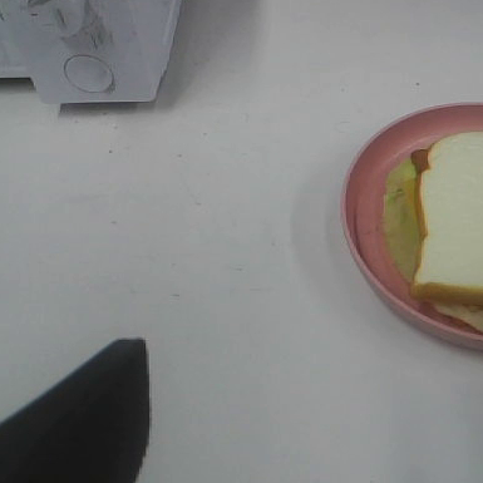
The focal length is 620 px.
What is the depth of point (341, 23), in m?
0.619
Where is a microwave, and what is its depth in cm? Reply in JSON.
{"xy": [69, 16], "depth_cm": 43.5}
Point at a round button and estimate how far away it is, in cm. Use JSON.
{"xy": [88, 73], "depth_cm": 49.2}
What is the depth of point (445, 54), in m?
0.585
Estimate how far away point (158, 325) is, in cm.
40.1
